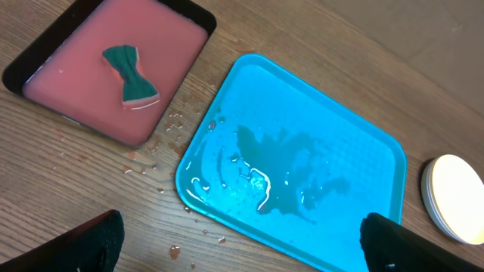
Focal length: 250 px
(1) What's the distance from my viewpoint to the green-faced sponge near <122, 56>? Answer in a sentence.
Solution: The z-distance from the camera to the green-faced sponge near <122, 56> is 14.1 inches.
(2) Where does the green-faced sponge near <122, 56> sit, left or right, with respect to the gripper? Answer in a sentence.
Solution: In the photo, the green-faced sponge near <122, 56> is found to the left of the gripper.
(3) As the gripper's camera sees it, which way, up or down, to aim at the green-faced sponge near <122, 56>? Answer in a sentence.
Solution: In the gripper's camera frame, the direction toward the green-faced sponge near <122, 56> is up.
